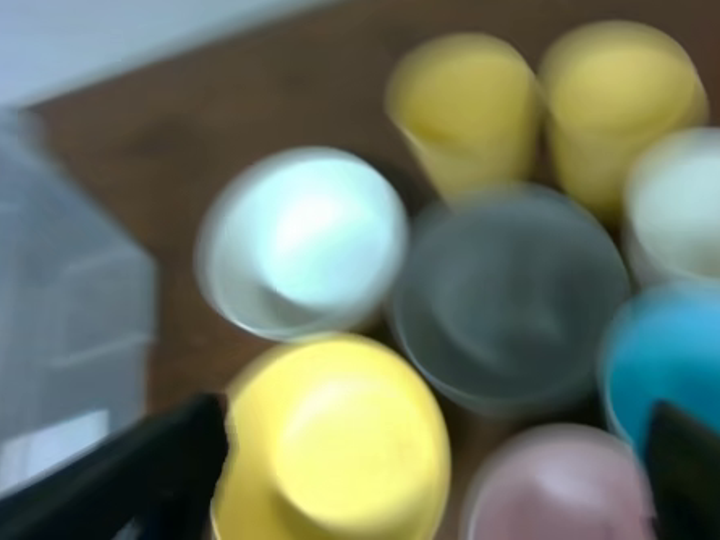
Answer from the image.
Quick one, camera's view: which side of the light blue cup is closer to the gripper, left or right?
left
To centre the light blue cup in the photo, should the camera be panned right or left?
right
Which edge of the photo, right or left, is the container at <2, 346> nearer to?
left
